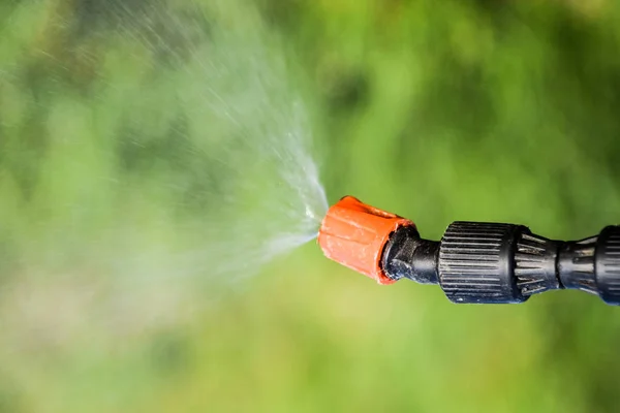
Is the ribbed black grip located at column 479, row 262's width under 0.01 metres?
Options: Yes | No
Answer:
No
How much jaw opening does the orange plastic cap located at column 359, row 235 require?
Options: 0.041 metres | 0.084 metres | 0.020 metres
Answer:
0.020 metres
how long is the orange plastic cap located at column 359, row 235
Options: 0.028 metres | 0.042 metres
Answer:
0.028 metres
